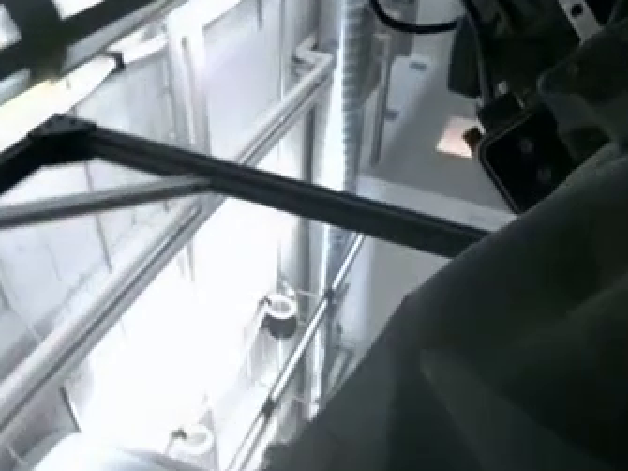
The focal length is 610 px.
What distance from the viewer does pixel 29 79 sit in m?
1.36

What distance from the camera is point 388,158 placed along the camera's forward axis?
17.538 ft

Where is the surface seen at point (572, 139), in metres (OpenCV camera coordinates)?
(0.122, -0.045, 0.281)

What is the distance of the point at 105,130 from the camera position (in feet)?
2.67

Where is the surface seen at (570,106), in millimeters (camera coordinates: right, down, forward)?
(112, -56, 261)

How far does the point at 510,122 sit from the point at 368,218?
0.41 meters

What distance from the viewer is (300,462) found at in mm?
63

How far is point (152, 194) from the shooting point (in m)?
0.76

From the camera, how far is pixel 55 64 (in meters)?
1.43

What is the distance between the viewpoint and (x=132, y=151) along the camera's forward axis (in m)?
0.79

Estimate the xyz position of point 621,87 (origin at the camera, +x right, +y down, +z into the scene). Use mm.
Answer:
(123, -59, 239)

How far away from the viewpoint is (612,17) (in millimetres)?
267

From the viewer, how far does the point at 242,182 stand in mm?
750
